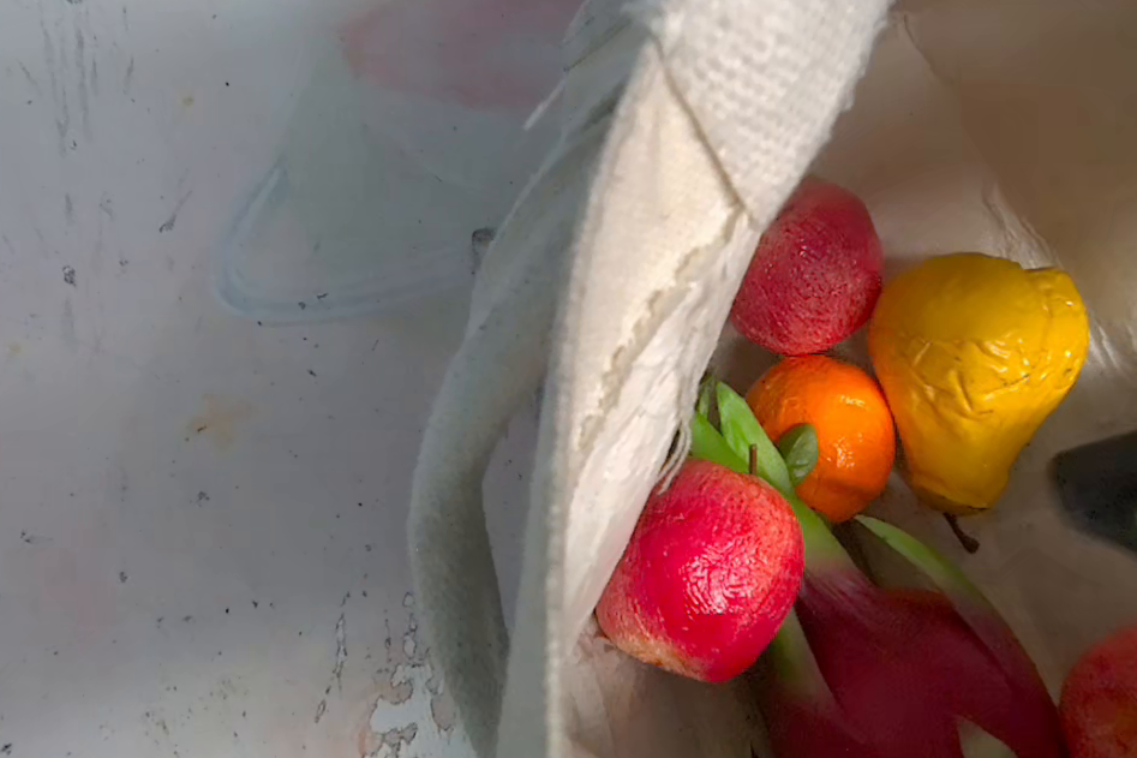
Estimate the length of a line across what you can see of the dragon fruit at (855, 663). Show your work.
True size ≈ 6.5 cm
Edges: (767, 719), (976, 588)
Apparent size = sqrt((976 - 767)^2 + (719 - 588)^2) = 247 px
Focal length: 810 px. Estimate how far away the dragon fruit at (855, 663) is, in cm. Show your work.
Depth = focal length * true size / apparent size = 810 * 6.5 / 247 = 21.3 cm
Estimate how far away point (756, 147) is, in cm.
9.1
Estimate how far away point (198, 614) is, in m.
0.295
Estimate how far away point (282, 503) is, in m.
0.311
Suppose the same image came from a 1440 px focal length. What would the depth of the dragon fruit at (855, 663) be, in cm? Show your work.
Depth = focal length * true size / apparent size = 1440 * 6.5 / 247 = 37.9 cm
